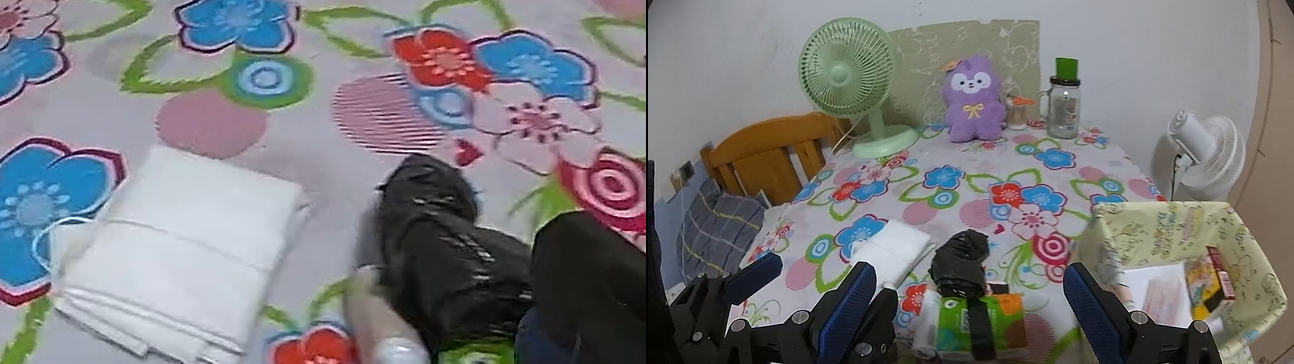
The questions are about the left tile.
How wide does the folded white cloth located at (187, 256) measure? around 6.7 centimetres
I want to know how far the crumpled black bag located at (442, 245) is from the camera. around 19.9 centimetres
In the actual world, the crumpled black bag located at (442, 245) is how far from the folded white cloth located at (187, 256)? around 8.6 centimetres
